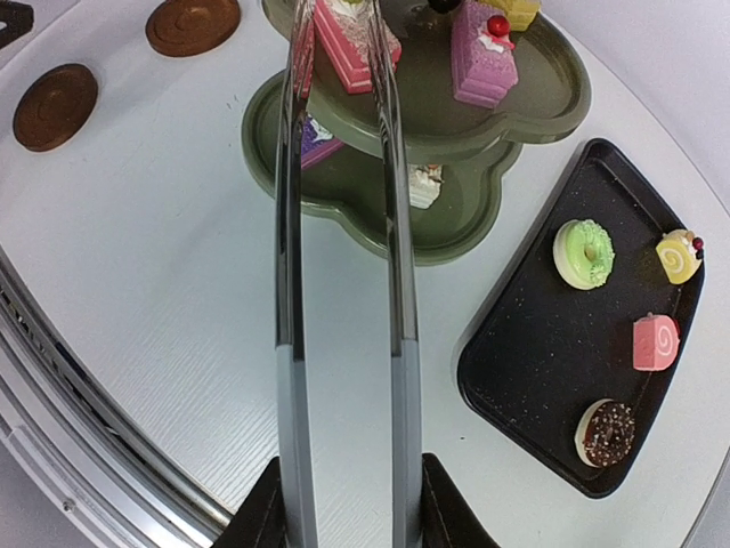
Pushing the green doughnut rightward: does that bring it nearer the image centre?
no
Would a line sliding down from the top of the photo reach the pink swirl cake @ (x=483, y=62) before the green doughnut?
yes
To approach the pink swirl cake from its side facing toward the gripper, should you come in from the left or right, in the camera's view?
left
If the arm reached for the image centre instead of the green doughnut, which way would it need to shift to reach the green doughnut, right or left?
right
